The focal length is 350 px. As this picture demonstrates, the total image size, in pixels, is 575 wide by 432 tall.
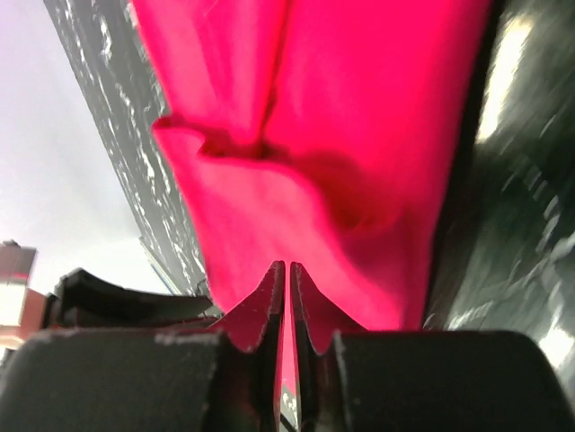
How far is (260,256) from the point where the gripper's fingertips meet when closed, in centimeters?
9.4

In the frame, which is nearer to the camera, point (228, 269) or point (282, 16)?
point (282, 16)

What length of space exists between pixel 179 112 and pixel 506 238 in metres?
0.205

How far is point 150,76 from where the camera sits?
28.9 cm

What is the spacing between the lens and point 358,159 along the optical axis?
0.436 feet

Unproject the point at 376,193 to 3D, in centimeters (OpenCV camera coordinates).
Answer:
(3.2, -1.0, 13.3)

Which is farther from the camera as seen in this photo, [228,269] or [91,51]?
[91,51]

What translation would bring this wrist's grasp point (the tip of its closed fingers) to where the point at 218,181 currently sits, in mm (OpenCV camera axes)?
(-40, -42, 56)

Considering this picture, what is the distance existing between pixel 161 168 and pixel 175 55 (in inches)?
8.00

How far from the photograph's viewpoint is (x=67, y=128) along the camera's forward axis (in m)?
0.603

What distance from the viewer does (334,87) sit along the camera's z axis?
0.411 feet

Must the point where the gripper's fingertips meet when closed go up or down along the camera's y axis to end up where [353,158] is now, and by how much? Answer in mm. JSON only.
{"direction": "up", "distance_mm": 43}

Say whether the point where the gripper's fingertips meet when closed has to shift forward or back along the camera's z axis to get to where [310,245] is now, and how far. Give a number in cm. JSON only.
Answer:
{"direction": "forward", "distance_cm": 2.1}

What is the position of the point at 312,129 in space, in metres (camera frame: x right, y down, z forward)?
(0.009, -0.037, 0.144)

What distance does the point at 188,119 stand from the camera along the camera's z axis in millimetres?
230

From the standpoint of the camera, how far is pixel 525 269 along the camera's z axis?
0.110 m

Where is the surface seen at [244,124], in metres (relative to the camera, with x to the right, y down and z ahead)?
(-0.022, -0.045, 0.168)

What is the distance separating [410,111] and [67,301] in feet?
0.947

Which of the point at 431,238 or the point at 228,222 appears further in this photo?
the point at 228,222

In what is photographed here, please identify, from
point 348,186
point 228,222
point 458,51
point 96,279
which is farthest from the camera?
point 96,279

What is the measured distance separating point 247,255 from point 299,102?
0.144 meters

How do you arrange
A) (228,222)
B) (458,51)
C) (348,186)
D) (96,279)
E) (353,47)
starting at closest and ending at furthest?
(458,51), (353,47), (348,186), (228,222), (96,279)

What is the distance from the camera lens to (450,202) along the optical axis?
12.1 centimetres

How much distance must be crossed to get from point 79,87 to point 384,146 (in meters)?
0.634

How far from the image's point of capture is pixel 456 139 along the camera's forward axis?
108 millimetres

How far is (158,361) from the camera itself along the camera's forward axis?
34mm

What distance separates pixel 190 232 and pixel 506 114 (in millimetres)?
370
